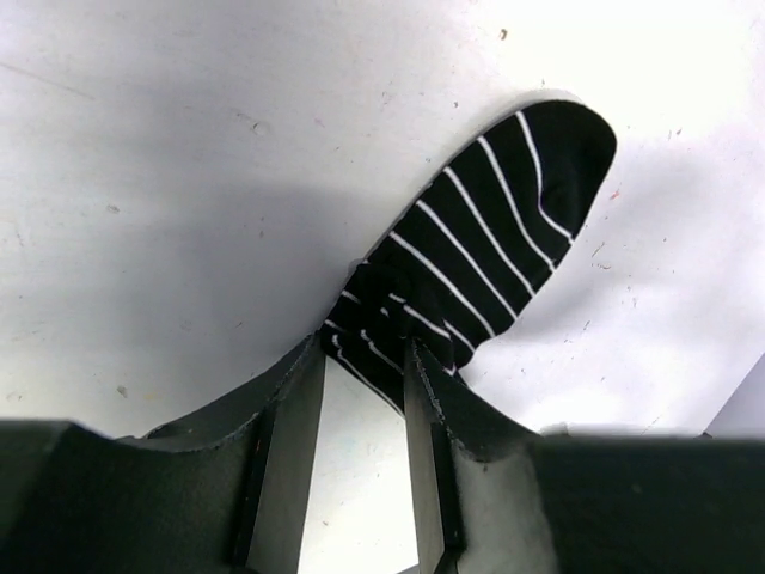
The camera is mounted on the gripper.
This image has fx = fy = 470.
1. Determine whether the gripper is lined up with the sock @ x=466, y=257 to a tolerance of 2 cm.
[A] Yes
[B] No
[B]
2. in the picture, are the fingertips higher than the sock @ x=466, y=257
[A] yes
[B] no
[B]
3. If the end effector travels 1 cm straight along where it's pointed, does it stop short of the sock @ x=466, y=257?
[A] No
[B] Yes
[B]
